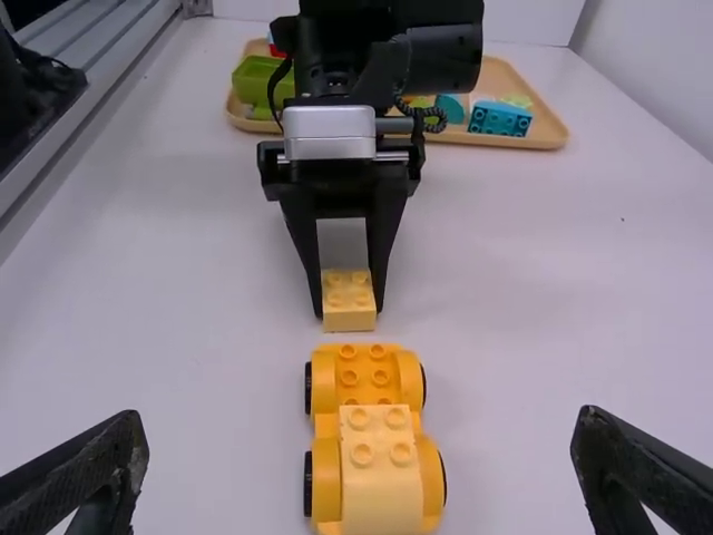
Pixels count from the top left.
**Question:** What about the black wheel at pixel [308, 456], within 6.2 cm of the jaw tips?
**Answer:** No.

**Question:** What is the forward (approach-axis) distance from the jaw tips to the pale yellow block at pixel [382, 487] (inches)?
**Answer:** 2

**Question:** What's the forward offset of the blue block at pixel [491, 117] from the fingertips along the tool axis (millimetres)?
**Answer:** 419

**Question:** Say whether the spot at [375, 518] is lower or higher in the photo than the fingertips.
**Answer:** Lower.

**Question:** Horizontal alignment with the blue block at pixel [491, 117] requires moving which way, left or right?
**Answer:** right

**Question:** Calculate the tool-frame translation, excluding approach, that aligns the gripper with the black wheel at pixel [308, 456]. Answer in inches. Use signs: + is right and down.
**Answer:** [-1, 3]

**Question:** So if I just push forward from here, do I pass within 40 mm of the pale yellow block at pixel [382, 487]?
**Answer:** No.

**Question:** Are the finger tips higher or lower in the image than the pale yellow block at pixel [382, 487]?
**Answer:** Higher.

